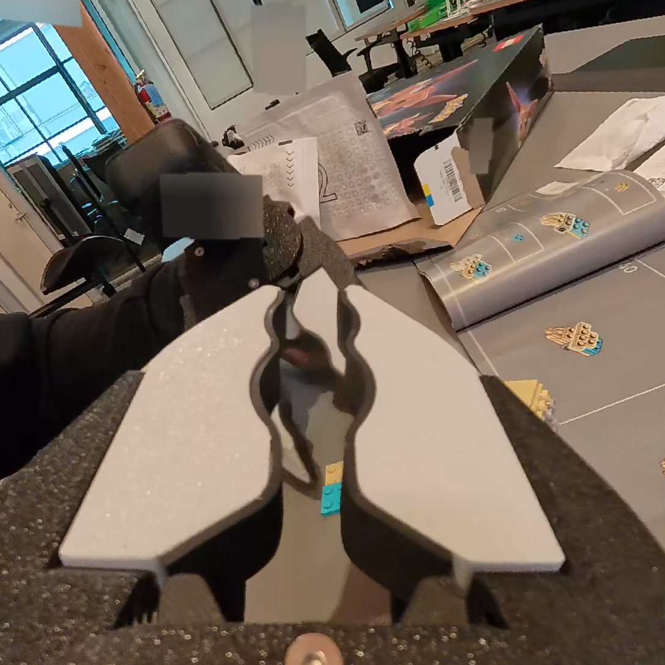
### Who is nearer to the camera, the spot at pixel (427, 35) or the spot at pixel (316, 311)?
the spot at pixel (316, 311)

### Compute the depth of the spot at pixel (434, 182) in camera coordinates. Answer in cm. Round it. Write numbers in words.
forty-one centimetres

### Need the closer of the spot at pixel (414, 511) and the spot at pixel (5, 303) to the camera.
the spot at pixel (414, 511)

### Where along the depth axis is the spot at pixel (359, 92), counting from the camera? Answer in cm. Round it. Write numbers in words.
forty centimetres

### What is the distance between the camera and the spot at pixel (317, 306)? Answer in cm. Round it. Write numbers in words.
twenty-five centimetres

